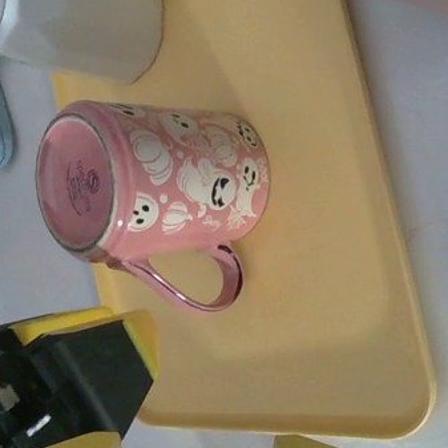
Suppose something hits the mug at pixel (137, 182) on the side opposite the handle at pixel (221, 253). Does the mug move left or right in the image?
Right
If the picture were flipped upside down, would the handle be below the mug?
No
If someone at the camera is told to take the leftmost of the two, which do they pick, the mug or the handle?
The mug
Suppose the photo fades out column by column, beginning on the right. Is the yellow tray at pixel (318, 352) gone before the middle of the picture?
Yes
